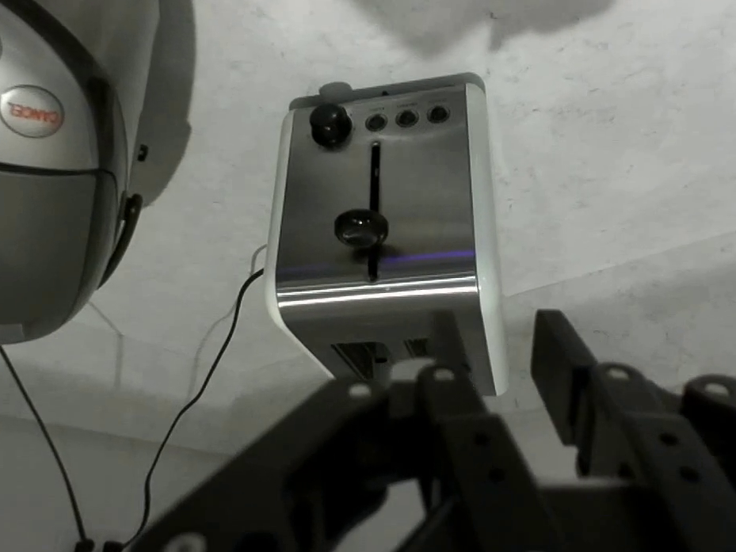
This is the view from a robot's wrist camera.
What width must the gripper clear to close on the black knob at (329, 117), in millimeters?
29 millimeters
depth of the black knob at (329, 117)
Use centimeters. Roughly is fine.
40 centimeters
